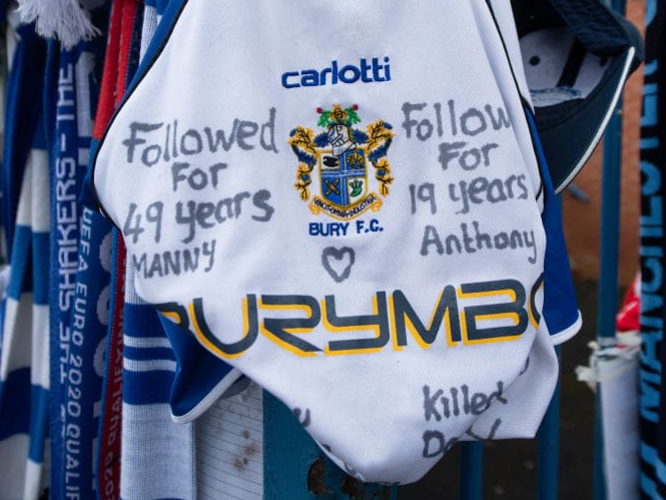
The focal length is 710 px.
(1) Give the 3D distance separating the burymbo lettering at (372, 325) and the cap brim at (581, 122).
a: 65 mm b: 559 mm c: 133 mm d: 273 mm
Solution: d: 273 mm
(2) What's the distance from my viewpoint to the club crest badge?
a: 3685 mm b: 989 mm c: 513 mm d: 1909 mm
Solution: c: 513 mm
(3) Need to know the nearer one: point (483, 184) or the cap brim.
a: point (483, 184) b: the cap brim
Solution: a: point (483, 184)
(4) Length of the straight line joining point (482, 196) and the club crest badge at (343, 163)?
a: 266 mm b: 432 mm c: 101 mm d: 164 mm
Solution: c: 101 mm
